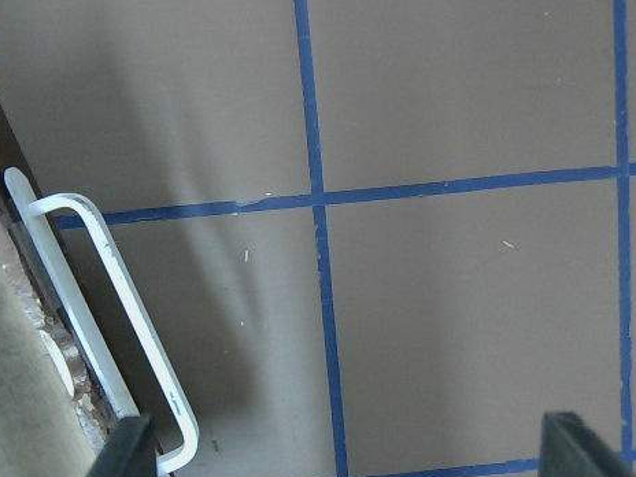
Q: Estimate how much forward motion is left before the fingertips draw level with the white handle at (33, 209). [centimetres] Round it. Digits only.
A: 18
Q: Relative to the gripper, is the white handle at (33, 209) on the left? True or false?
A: true
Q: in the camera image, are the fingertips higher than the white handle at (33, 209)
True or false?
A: false
